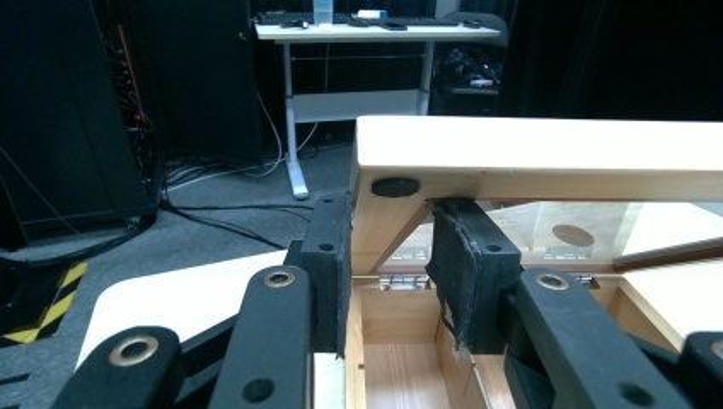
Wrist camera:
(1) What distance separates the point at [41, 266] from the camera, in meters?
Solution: 1.25 metres
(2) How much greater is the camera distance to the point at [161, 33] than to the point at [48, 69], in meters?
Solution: 0.48 metres
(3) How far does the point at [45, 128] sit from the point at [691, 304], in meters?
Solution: 1.69 metres
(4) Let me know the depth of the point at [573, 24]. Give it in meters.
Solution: 1.39 metres
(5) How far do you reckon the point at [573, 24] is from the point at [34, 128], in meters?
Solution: 1.95 metres
